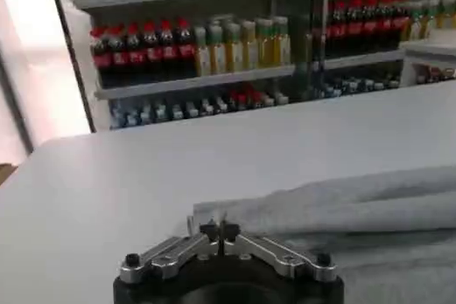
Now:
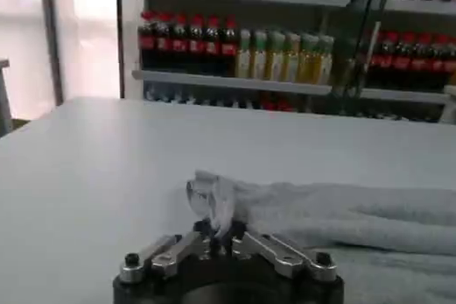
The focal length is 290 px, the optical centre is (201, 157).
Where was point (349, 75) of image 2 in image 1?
[309, 50]
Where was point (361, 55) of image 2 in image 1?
[316, 29]
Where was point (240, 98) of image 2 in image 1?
[208, 95]
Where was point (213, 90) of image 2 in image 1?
[181, 93]
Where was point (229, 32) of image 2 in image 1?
[184, 33]
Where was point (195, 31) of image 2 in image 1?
[149, 38]
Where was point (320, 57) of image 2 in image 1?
[278, 38]
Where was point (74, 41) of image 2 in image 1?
[26, 73]
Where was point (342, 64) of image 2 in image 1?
[300, 41]
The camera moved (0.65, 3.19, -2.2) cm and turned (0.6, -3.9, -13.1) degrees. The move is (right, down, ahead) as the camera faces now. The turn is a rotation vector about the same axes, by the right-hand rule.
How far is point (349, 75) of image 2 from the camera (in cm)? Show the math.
Match in image 1: (309, 50)
Lens distortion: small
With the camera's turn undone = (309, 50) rotated by (-0.6, 3.9, 13.1) degrees = (354, 80)
Disparity in x = 354 − 349 = 5 px, too small to triangulate
Depth ≈ 116.1 cm
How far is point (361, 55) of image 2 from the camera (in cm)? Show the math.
Match in image 1: (316, 29)
Lens distortion: small
With the camera's turn undone = (316, 29) rotated by (-0.6, 3.9, 13.1) degrees = (366, 61)
Disparity in y = 61 − 55 = 6 px, too small to triangulate
Depth ≈ 112.7 cm
